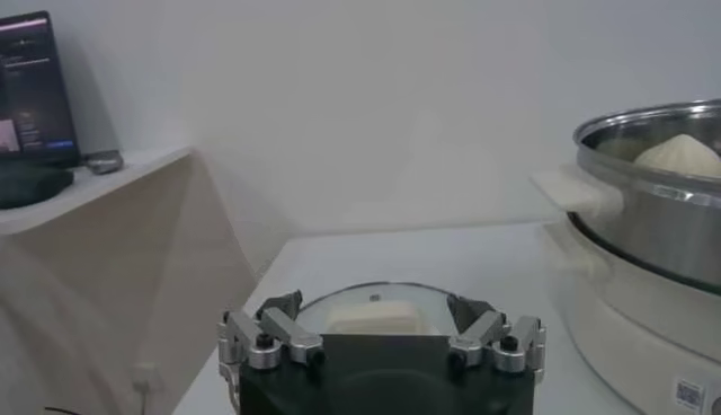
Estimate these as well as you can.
Question: Can you tell how much farther the camera is from point (549, 324) than from the steamer wall at (664, 221)?
Answer: 18.9 cm

Question: Could you figure out which of point (625, 125) and point (445, 79) is farther away?
Answer: point (445, 79)

Question: Give me the depth of point (444, 42).
Answer: 59.0 cm

Question: Has point (381, 77) got more than 140 cm of space between it and the camera? Yes or no?
Answer: no

Question: Depth reading at point (670, 223)?
Answer: 24.0 cm

Question: Point (229, 235) closer than 200 cm to the lens? Yes or no?
Answer: yes

